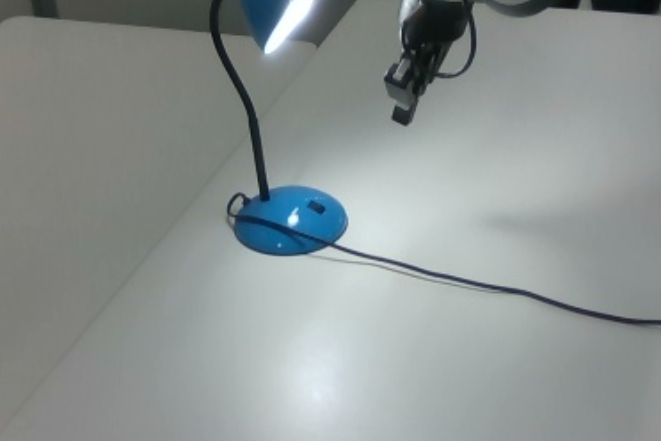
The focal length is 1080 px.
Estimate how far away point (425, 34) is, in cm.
112.6
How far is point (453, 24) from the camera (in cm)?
111.8
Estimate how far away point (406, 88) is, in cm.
115.0
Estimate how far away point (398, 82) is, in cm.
114.7
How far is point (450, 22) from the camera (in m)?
1.116
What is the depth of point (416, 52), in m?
1.141
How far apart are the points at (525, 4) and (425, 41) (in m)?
0.188
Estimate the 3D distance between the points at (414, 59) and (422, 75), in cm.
4.0
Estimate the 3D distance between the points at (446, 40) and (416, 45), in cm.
3.2
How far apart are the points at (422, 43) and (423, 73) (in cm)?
5.0
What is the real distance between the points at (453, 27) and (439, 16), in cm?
2.3
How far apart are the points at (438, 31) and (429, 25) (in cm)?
1.1
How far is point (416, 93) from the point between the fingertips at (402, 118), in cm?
5.4
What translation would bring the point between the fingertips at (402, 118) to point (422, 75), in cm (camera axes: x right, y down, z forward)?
1.4, -3.5, -7.0
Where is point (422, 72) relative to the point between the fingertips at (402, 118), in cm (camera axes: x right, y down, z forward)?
1.5, -3.9, -7.0
